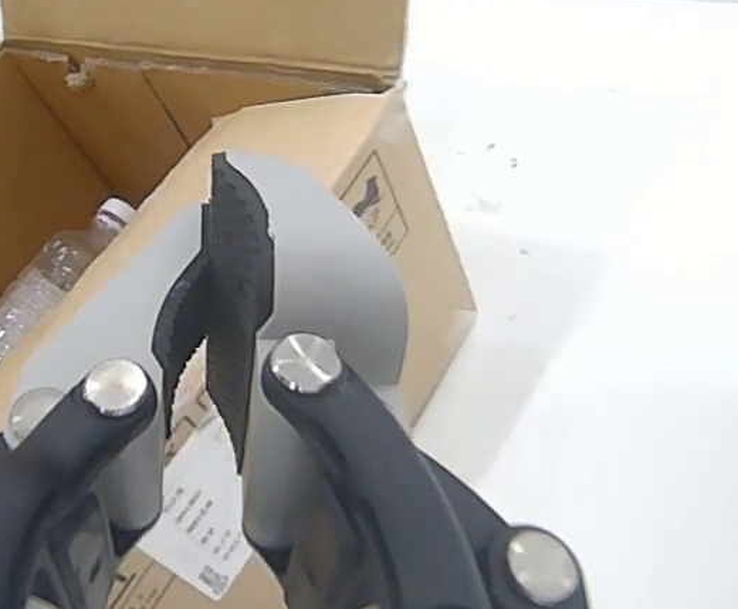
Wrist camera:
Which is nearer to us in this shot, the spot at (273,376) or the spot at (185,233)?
the spot at (273,376)
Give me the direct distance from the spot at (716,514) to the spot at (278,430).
0.265 m
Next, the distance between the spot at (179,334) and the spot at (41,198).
0.413 m
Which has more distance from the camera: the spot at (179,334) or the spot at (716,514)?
the spot at (716,514)
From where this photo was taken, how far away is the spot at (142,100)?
0.361 m
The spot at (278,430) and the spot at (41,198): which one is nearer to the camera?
the spot at (278,430)
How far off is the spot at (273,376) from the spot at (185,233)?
0.037 m
